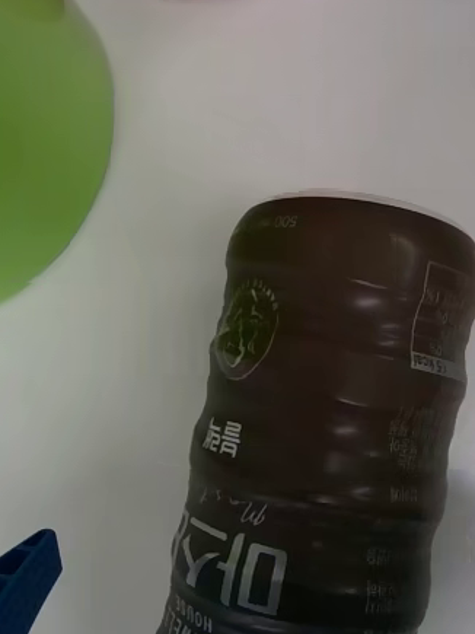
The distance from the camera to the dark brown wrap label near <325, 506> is 11.9 cm.
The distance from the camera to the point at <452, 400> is 13.4 cm.
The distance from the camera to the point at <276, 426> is 12.5 cm.
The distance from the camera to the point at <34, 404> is 21.4 cm.
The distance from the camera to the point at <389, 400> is 12.2 cm.
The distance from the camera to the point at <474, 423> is 16.8 cm.
